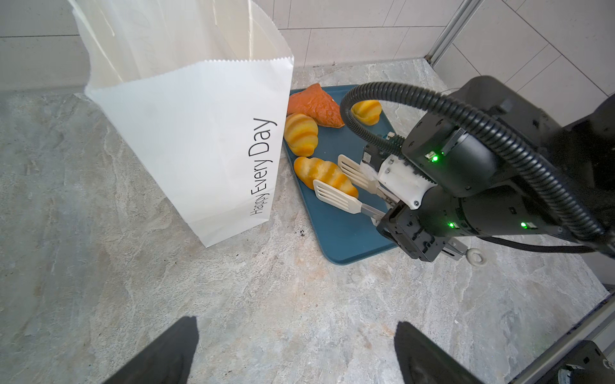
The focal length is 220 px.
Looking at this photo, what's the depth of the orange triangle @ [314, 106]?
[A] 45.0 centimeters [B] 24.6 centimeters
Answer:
A
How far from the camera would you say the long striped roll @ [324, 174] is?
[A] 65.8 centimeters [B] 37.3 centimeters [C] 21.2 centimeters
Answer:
B
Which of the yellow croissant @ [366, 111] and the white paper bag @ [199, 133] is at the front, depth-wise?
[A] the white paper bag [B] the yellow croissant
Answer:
A
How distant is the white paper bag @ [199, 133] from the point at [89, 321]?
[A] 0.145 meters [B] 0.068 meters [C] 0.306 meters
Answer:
C
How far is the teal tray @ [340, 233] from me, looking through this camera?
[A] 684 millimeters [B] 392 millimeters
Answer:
B
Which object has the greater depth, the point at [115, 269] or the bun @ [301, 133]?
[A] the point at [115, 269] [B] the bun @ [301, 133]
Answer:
B
